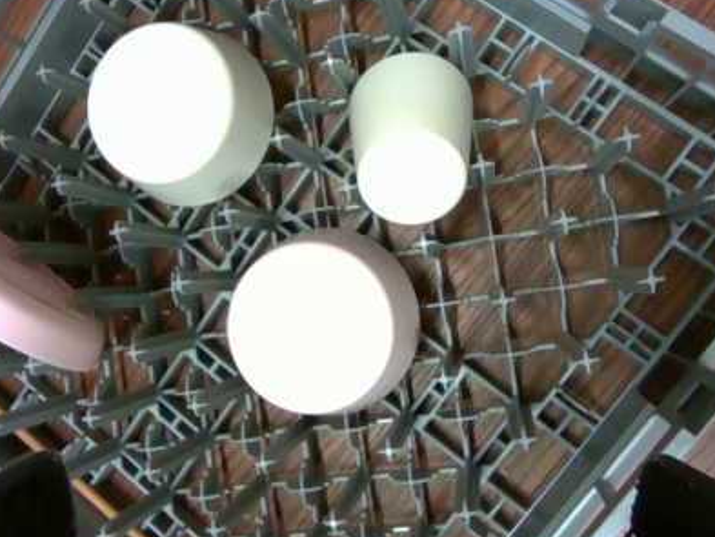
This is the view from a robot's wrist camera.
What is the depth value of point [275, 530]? ~0.420m.
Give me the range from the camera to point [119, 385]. ~0.455m.
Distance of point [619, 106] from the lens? ~0.381m.
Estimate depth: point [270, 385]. ~0.341m.
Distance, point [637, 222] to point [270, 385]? ~0.251m.
